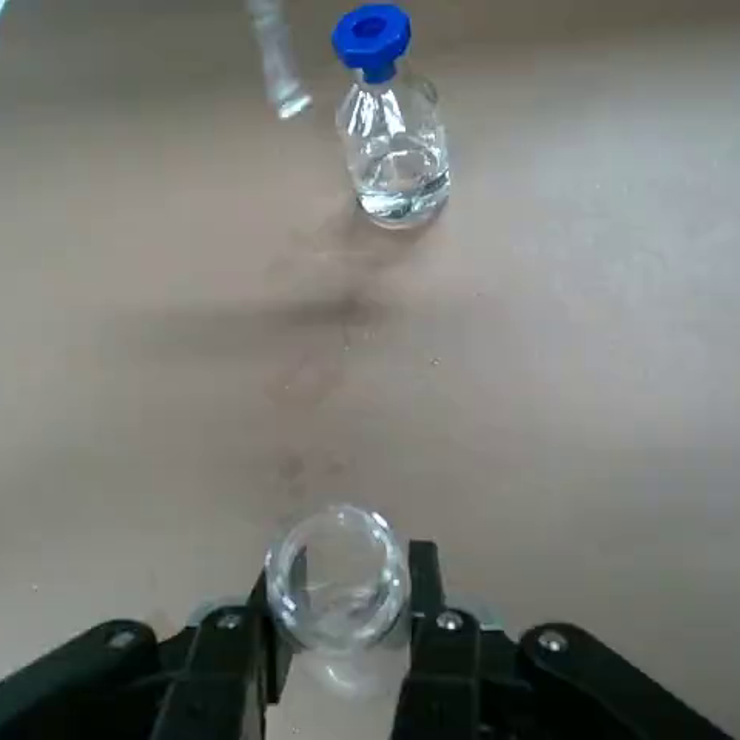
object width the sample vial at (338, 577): 28 mm
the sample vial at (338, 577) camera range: 124 mm
